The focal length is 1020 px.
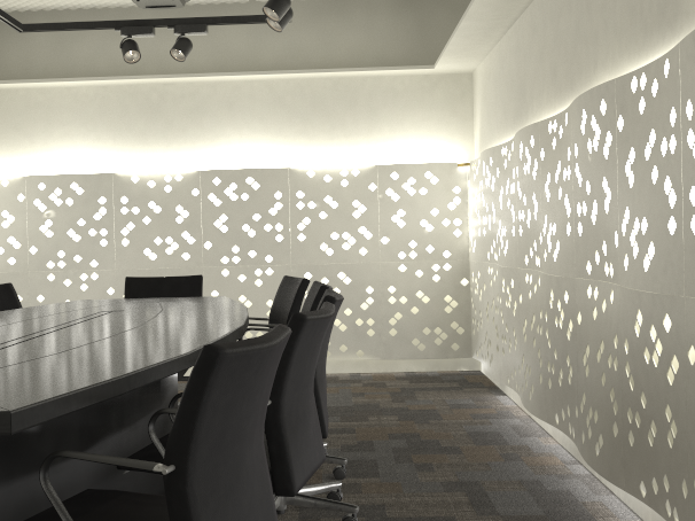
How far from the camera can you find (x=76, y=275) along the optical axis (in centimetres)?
682

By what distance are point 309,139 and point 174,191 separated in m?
0.98

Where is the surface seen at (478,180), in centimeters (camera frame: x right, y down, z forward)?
(81, -50, 637)

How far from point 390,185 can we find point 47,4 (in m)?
2.53

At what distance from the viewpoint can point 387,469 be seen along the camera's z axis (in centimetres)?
407

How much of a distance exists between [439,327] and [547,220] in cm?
262

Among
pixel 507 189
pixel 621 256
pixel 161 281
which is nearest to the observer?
pixel 621 256

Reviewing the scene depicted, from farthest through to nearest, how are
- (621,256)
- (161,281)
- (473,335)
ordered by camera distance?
(473,335), (161,281), (621,256)

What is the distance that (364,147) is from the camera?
22.8 ft

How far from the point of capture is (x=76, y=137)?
6924 millimetres

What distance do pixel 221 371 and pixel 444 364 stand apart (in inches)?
209

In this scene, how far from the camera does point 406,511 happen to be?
346 cm

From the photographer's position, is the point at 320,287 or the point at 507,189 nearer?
the point at 320,287

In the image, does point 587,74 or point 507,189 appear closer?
point 587,74

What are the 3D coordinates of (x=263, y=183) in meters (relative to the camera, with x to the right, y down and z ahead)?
(-0.57, -0.52, 6.79)

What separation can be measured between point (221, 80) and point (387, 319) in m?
1.97

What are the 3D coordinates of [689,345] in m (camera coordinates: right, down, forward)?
(0.87, 0.22, 2.65)

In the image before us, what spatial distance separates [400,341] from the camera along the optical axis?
6.83 meters

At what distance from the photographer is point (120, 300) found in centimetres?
493

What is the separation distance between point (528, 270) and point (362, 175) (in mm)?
2171

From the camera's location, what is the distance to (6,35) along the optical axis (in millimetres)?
6901

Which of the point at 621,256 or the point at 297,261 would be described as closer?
the point at 621,256

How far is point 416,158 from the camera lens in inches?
274
